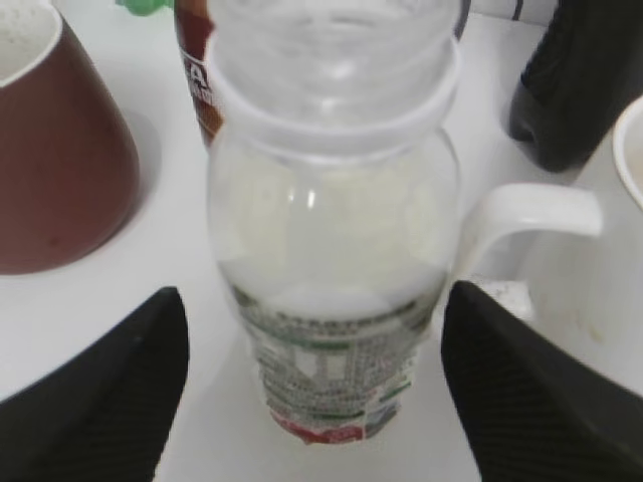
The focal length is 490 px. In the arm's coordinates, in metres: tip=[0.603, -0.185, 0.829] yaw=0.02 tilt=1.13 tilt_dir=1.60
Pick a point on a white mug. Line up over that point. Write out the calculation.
White mug: pixel (577, 293)
Where the gripper would land: (321, 415)
Error right in the picture ≈ 0.073 m
Error up in the picture ≈ 0.016 m
Picture right, in the arm's axes = (cos(yaw), sin(yaw)) = (cos(0.02), sin(0.02)) = (1.000, 0.020)
Picture up, in the arm's axes = (-sin(yaw), cos(yaw)) = (-0.020, 1.000)
Move = error right × picture right + error up × picture up = 0.073 × (1.000, 0.020) + 0.016 × (-0.020, 1.000) = (0.073, 0.017) m
Goal = tip + move = (0.603, -0.185) + (0.073, 0.017) = (0.676, -0.168) m
Length of the move = √(0.073² + 0.017²) = 0.075 m
Lined up to begin with (within 0.02 m)? 0.075 ≥ 0.02, so no
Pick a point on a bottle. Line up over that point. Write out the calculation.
Bottle: pixel (581, 77)
Where the gripper would land: (321, 415)
Error right in the picture ≈ 0.109 m
Error up in the picture ≈ 0.116 m
Picture right, in the arm's axes = (cos(yaw), sin(yaw)) = (cos(0.02), sin(0.02)) = (1.000, 0.020)
Picture up, in the arm's axes = (-sin(yaw), cos(yaw)) = (-0.020, 1.000)
Move = error right × picture right + error up × picture up = 0.109 × (1.000, 0.020) + 0.116 × (-0.020, 1.000) = (0.107, 0.118) m
Goal = tip + move = (0.603, -0.185) + (0.107, 0.118) = (0.710, -0.067) m
Length of the move = √(0.107² + 0.118²) = 0.159 m
Lined up to begin with (within 0.02 m)? 0.159 ≥ 0.02, so no
